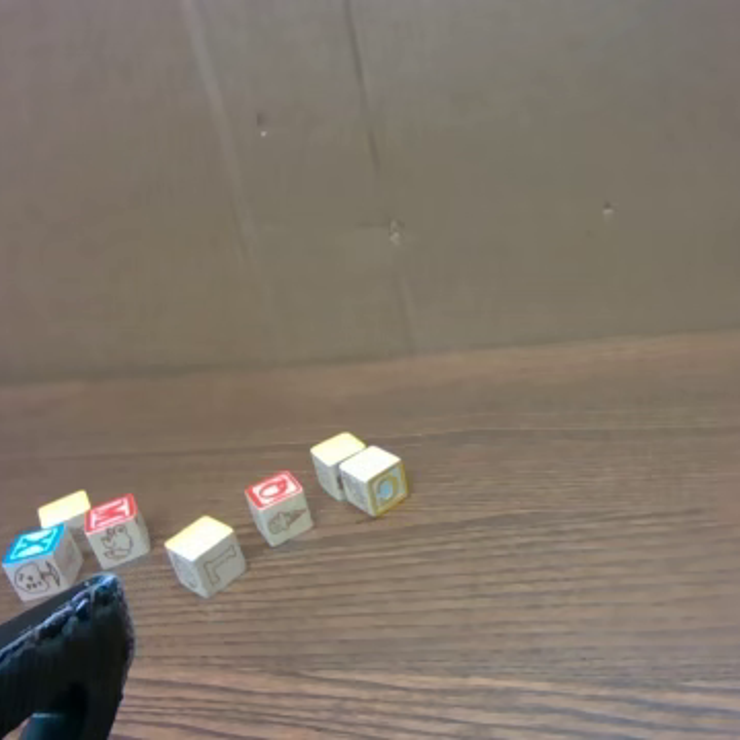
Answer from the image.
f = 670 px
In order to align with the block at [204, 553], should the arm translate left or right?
Hmm, left.
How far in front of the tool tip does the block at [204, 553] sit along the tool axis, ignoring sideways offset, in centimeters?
Approx. 22.5 centimeters.
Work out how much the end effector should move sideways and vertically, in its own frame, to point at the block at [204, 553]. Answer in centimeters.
You'd move 13.9 centimeters to the left and 18.1 centimeters down.
